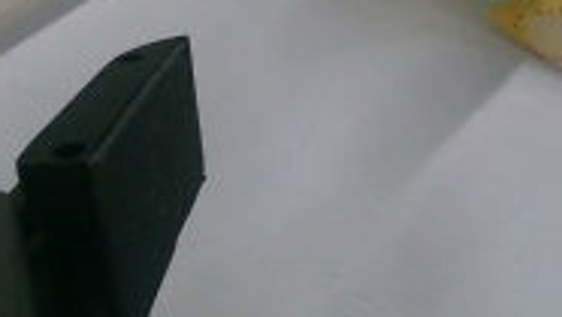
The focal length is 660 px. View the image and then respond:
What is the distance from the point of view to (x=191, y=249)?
184 millimetres

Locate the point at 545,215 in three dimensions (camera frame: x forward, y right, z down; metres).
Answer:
(0.180, 0.075, 0.016)

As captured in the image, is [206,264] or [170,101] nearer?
[170,101]

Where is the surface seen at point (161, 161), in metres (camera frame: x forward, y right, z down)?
(0.094, -0.016, 0.000)

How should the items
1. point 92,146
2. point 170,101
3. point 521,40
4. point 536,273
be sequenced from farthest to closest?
point 521,40 > point 536,273 > point 170,101 > point 92,146

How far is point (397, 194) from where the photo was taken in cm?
18.6

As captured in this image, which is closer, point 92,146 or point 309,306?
point 92,146

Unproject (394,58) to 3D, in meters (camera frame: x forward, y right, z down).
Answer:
(0.209, 0.037, -0.033)

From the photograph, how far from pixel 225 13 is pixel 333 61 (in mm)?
42

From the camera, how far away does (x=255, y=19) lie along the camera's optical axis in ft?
0.726

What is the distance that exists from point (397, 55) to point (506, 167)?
51 millimetres

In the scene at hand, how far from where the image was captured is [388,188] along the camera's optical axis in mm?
188

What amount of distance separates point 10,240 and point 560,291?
0.144 metres

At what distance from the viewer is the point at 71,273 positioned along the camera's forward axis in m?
0.081

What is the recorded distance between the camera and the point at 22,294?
6.5 centimetres

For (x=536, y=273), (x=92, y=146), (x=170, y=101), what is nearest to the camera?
(x=92, y=146)

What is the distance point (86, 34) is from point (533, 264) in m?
0.157

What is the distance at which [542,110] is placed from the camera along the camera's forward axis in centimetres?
19.7

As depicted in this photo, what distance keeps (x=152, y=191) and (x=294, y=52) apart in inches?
5.12

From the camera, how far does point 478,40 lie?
21.1 cm

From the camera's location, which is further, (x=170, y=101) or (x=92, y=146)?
(x=170, y=101)

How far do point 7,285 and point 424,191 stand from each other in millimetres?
138

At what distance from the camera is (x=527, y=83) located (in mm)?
202
